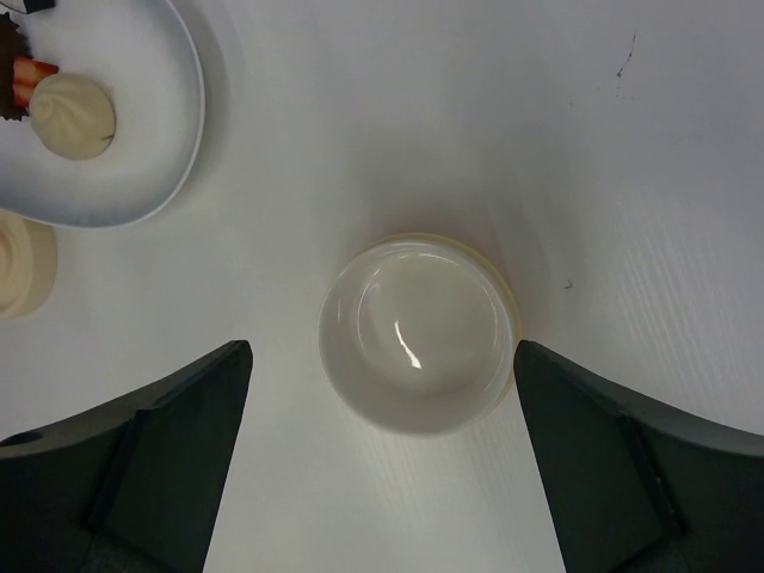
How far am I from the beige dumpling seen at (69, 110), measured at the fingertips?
Around 31.1 cm, I'd say.
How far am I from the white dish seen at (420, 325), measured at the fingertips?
Around 15.3 cm, I'd say.
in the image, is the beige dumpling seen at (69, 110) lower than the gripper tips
No.
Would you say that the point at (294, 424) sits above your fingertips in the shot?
No.
